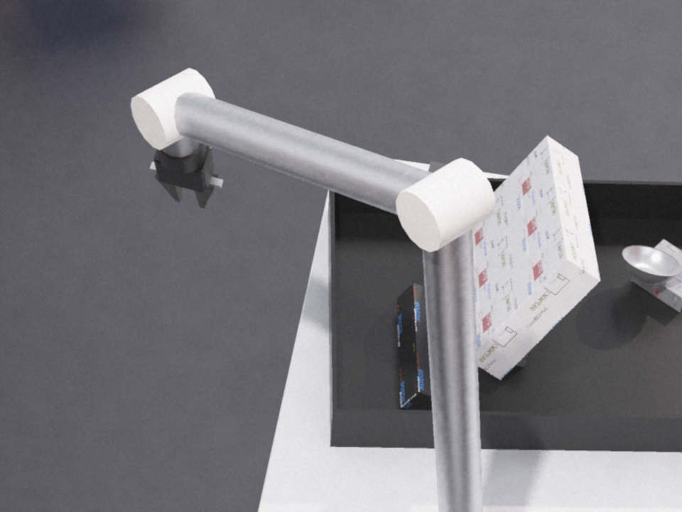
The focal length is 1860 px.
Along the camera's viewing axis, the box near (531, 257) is 2.3 m out.
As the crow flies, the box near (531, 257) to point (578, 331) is 0.2 m.
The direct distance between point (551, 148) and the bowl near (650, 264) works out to 0.2 m.
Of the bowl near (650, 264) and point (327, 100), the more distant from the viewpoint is point (327, 100).
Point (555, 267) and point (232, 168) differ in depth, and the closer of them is point (555, 267).
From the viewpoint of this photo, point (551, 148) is 2.5 m away.
